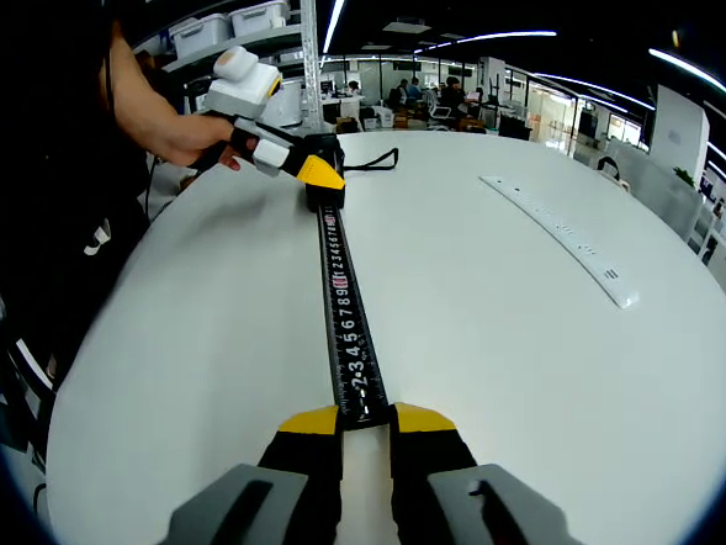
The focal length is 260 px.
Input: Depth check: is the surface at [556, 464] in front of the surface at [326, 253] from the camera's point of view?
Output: Yes
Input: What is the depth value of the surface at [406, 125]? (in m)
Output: About 4.281 meters
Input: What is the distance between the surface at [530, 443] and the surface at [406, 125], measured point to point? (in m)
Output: About 5.117 meters
